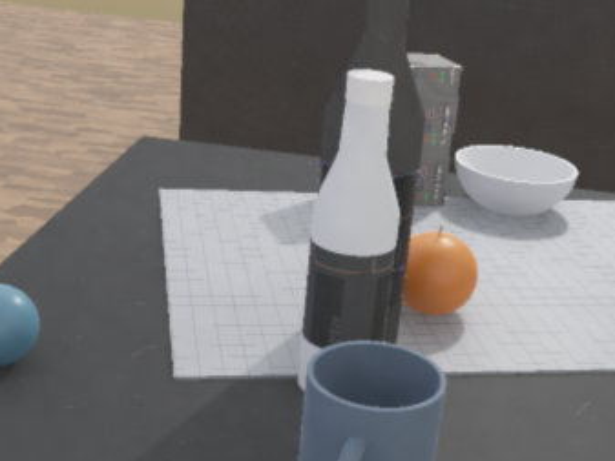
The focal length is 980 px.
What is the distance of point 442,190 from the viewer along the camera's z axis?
1.114 metres

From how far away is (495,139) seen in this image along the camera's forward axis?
58.11 inches

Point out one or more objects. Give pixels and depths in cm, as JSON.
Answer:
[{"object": "bottle", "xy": [353, 228], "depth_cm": 65.3}]

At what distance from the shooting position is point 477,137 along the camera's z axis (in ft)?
4.852

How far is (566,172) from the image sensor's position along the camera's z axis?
113.8 cm

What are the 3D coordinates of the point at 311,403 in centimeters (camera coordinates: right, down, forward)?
(0.2, 9.1, 51.1)

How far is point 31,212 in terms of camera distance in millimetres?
2686

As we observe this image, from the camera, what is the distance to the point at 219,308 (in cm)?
82.9

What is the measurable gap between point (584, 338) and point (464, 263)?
0.126 meters

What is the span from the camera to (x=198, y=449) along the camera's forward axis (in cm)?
64.0

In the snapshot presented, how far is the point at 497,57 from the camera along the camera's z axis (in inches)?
56.44

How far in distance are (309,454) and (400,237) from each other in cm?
26.2

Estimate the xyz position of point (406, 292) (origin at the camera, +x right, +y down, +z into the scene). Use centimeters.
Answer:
(8.3, 5.2, 82.6)
